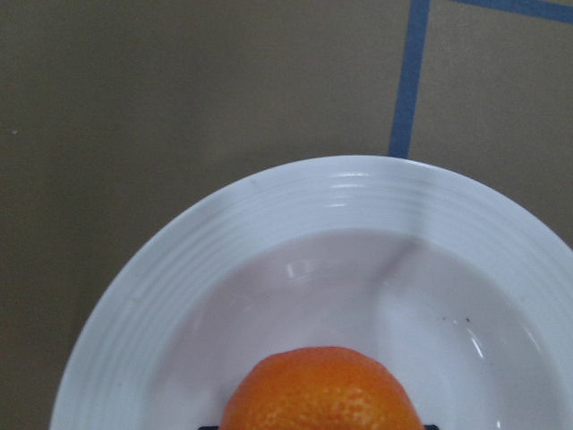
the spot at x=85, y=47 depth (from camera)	210 mm
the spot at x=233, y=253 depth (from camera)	167 mm
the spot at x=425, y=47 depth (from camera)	218 mm
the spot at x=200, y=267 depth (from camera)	165 mm
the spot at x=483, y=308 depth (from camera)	173 mm
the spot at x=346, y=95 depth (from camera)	211 mm
